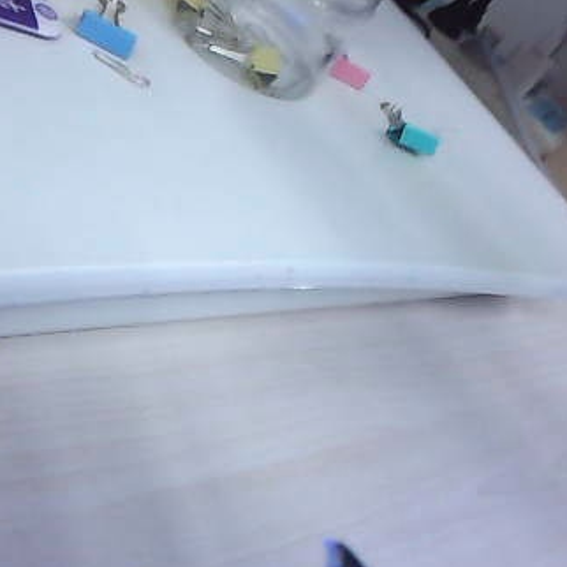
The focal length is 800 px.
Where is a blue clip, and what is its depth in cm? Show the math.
Position in the image: (104, 32)
Opposite edges: (85, 11), (135, 36)
Apparent span = √((135 − 85)² + (36 − 11)²) = 56 px
Real span ≈ 2.4 cm
Distance from the camera = focal length × real span ÷ apparent span = 800 × 2.4 ÷ 56 = 34.3 cm
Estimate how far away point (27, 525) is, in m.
0.256
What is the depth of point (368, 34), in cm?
55.9
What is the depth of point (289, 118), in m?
0.410
